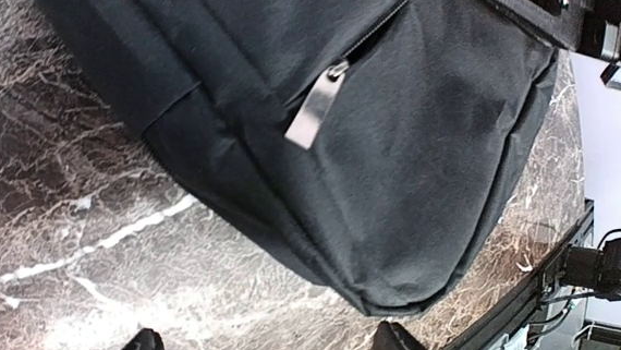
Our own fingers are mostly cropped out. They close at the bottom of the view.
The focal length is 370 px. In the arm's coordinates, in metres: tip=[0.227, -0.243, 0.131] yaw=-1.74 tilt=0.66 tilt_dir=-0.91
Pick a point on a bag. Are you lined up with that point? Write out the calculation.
Bag: pixel (252, 23)
Where the gripper would land, going straight down: (170, 254)
Error right in the image: about 0.005 m
Error up in the image: about 0.094 m
Image right, in the arm's axes = (cos(yaw), sin(yaw)) = (cos(-1.74), sin(-1.74)) = (-0.168, -0.986)
Image up, in the arm's axes = (-sin(yaw), cos(yaw)) = (0.986, -0.168)
Move = error right * image right + error up * image up = 0.005 * (-0.168, -0.986) + 0.094 * (0.986, -0.168) = (0.092, -0.021) m
Target = tip + move = (0.227, -0.243) + (0.092, -0.021) = (0.319, -0.264) m
Length of the move = sqrt(0.092^2 + (-0.021)^2) = 0.094 m
Lined up (within 0.02 m)? 0.094 >= 0.02, so no
